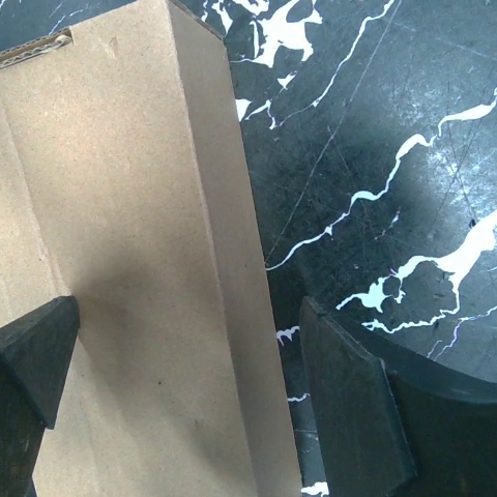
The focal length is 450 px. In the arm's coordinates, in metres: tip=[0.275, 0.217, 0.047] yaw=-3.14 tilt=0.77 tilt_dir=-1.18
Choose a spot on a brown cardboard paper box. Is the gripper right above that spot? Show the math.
Brown cardboard paper box: at (91, 140)
Spot straight below the gripper: (186, 306)
Error right in the image: about -0.023 m
Error up in the image: about 0.053 m
Image right, in the arm's axes = (cos(yaw), sin(yaw)) = (cos(-3.14), sin(-3.14)) = (-1.000, -0.002)
Image up, in the arm's axes = (-sin(yaw), cos(yaw)) = (0.002, -1.000)
Move = error right * image right + error up * image up = -0.023 * (-1.000, -0.002) + 0.053 * (0.002, -1.000) = (0.023, -0.053) m
Target = tip + move = (0.275, 0.217) + (0.023, -0.053) = (0.298, 0.164) m
Length of the move = sqrt(0.023^2 + (-0.053)^2) = 0.058 m
Lined up (within 0.02 m)? 0.058 >= 0.02, so no
